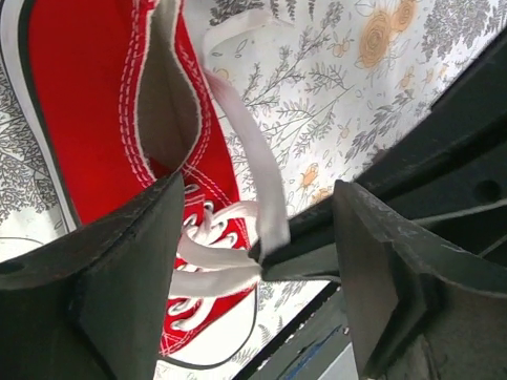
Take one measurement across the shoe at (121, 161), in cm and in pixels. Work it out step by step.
Real size: about 8.6 cm
Edges: (57, 196), (239, 98)
Size in pixels = sqrt((239 - 57)^2 + (196 - 98)^2) = 207 px
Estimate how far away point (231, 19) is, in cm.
24.5
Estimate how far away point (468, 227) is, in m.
0.164
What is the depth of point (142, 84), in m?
0.147
